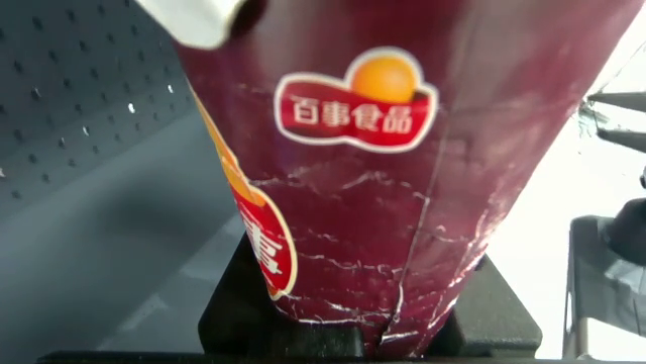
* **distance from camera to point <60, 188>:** 0.308 m
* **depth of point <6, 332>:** 0.226 m
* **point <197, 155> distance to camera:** 0.369 m
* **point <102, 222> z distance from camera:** 0.293 m
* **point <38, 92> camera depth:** 0.272 m
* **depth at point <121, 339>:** 0.234 m
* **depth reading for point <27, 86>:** 0.263 m
